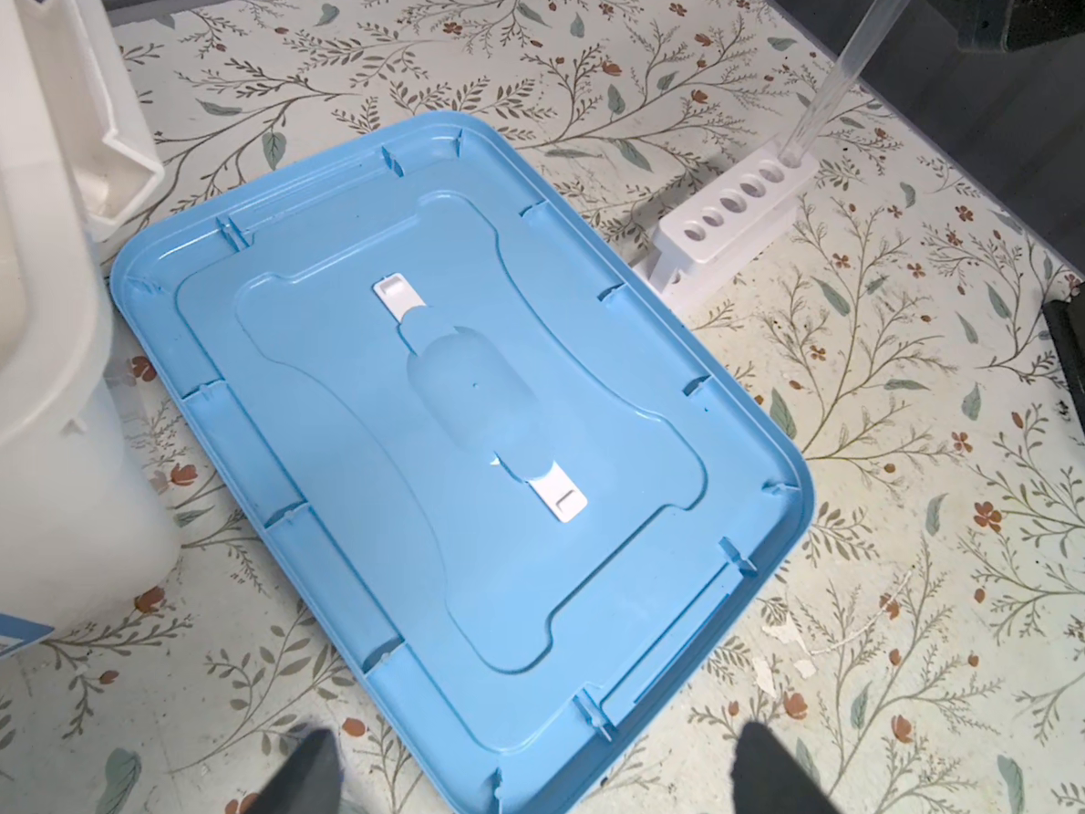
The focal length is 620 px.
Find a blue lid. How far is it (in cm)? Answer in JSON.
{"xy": [525, 498], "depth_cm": 31.2}
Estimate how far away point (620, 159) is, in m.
0.447
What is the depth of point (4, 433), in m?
0.116
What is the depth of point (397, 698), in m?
0.262
